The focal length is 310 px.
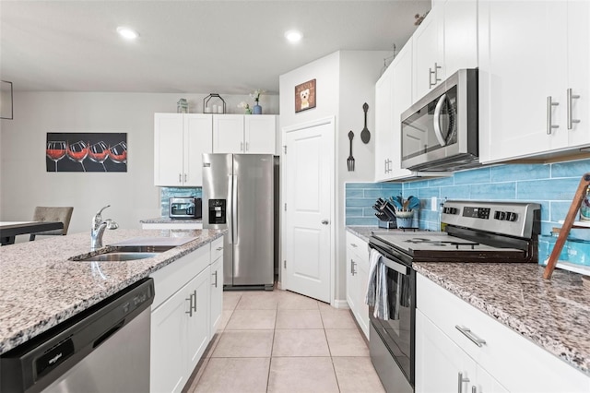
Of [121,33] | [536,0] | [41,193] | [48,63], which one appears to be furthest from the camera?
[41,193]

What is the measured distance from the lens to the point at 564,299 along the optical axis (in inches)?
33.7

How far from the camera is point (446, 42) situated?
5.48 feet

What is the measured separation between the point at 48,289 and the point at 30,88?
16.3 ft

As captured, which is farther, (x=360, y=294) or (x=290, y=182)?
(x=290, y=182)

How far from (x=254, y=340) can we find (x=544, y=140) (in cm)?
226

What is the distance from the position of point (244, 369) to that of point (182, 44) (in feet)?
9.91

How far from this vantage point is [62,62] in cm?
361

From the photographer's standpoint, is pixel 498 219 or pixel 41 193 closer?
pixel 498 219

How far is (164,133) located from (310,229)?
2.39 meters

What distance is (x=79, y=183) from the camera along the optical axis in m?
4.61

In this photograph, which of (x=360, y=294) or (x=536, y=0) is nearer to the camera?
(x=536, y=0)

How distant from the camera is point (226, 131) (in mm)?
4246

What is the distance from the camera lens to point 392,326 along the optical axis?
1.62 metres

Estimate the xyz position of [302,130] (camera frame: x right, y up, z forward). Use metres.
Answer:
(0.09, 0.77, 3.66)

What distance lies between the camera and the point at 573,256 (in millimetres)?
1068

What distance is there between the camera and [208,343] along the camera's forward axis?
227 cm

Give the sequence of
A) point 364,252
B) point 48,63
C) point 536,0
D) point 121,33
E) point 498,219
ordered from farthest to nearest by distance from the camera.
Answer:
1. point 48,63
2. point 121,33
3. point 364,252
4. point 498,219
5. point 536,0

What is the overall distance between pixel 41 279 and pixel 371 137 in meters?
2.89

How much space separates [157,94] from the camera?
15.3 ft

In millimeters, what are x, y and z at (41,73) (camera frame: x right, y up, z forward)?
(-3172, 1543, 3924)

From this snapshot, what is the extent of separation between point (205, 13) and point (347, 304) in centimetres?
302

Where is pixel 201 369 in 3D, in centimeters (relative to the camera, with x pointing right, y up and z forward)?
(-62, -114, 206)
